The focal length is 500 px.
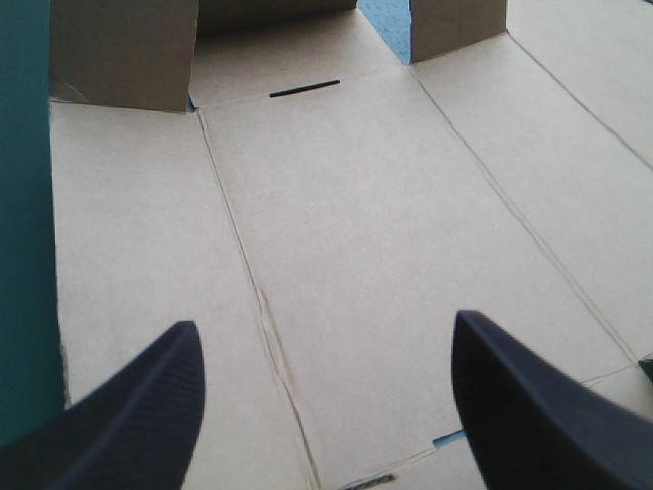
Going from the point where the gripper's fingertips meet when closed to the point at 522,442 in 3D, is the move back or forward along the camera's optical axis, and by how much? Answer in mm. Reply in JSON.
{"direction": "back", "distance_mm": 37}

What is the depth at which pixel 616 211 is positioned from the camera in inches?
13.22

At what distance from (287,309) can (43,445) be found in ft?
0.722

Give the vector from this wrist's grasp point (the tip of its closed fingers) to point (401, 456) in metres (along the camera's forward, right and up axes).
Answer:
(0.121, 0.036, -0.081)

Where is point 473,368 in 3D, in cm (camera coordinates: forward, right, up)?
(10.4, 3.1, -3.0)

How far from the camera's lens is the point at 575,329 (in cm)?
28.4

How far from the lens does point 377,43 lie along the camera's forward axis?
1.496 ft

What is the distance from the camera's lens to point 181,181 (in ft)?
1.147

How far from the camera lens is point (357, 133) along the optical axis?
382 mm

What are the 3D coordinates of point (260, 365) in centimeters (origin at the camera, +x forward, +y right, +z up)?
(26.8, -3.3, -7.7)

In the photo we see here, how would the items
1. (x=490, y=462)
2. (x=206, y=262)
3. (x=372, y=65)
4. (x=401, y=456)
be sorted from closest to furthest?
(x=490, y=462)
(x=401, y=456)
(x=206, y=262)
(x=372, y=65)

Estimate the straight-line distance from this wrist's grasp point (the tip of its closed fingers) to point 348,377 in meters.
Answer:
0.154

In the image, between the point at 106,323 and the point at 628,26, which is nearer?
the point at 106,323

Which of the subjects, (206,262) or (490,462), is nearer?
(490,462)

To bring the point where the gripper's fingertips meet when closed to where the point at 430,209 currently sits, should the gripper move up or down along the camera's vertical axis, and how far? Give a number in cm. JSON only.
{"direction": "up", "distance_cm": 3.8}

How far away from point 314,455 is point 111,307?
0.459 ft

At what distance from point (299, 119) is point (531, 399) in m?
0.331

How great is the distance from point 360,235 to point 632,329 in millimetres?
161

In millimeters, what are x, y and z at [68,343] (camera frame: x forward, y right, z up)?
(274, -136, -67)

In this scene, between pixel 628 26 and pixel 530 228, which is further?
pixel 628 26

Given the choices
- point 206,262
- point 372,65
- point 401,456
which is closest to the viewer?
point 401,456

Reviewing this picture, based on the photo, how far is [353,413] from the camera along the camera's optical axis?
25.3 centimetres

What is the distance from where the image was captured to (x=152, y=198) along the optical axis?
339 millimetres

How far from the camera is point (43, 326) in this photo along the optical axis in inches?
11.09

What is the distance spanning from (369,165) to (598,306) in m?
0.167

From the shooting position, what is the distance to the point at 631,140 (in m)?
0.378

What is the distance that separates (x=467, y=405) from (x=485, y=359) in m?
0.017
